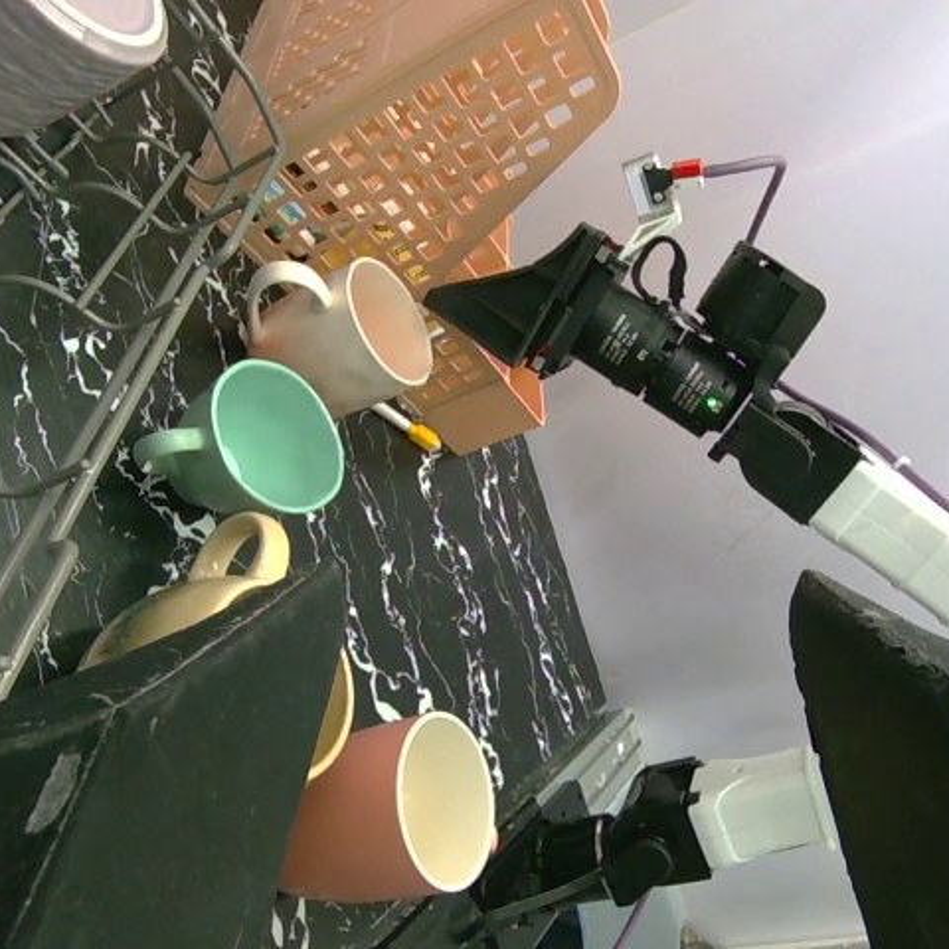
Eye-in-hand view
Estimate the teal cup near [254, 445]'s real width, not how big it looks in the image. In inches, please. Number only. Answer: 3.6
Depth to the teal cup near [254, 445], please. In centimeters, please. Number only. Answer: 44.7
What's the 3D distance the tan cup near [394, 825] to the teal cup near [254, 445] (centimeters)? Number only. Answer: 23.0
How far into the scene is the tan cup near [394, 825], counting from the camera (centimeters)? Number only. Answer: 33.4
